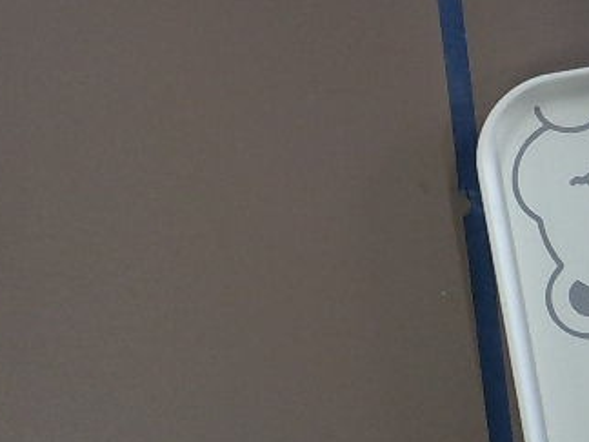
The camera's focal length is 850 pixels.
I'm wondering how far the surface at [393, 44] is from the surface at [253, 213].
0.093 m
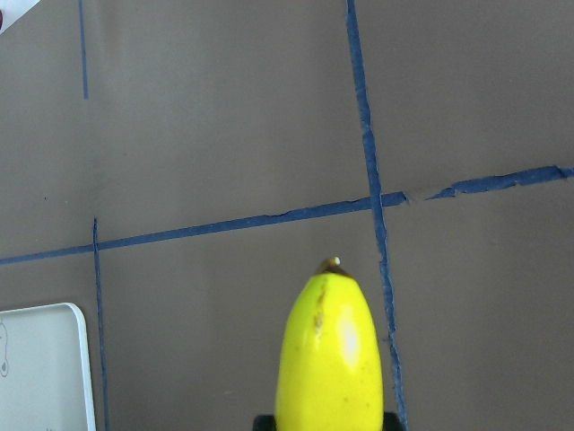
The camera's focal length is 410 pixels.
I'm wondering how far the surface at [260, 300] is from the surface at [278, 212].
0.088 m
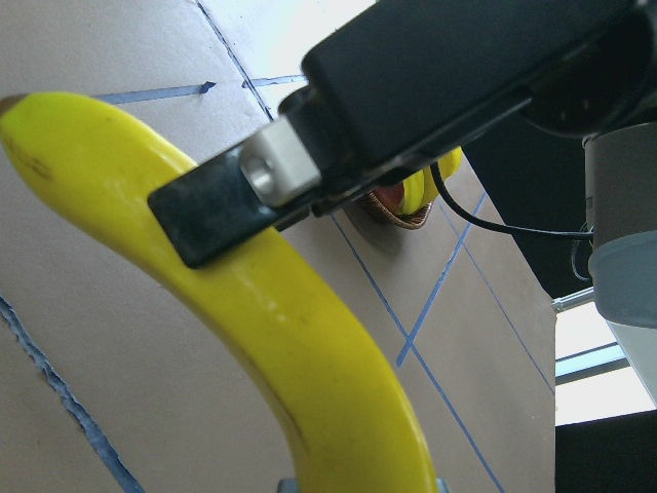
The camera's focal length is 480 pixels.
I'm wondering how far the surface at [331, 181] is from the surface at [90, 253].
0.292 m
